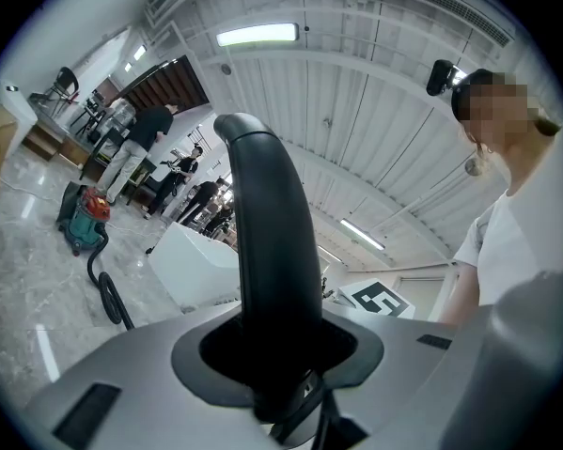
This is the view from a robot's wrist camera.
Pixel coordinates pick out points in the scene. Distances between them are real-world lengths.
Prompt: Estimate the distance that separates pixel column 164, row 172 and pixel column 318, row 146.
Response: ~345.7 centimetres.

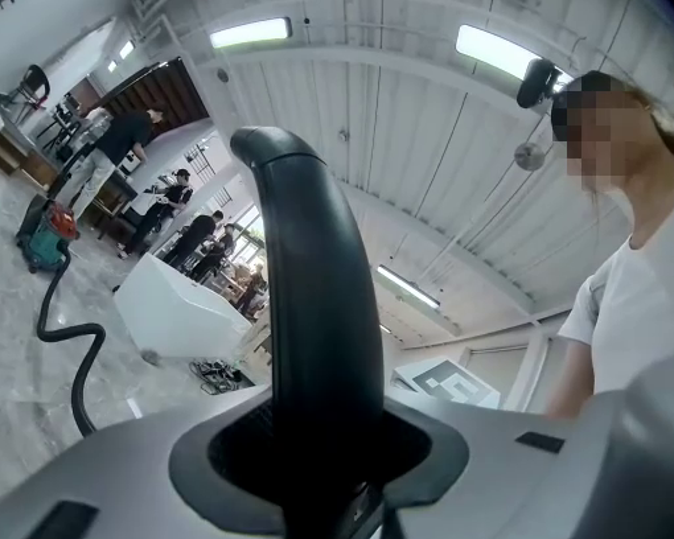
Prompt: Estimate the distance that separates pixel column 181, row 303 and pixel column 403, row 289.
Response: ~355.0 centimetres.

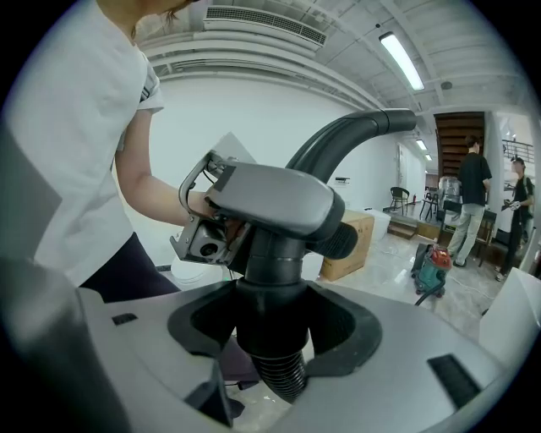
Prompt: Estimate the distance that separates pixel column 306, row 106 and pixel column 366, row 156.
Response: ~163.8 centimetres.

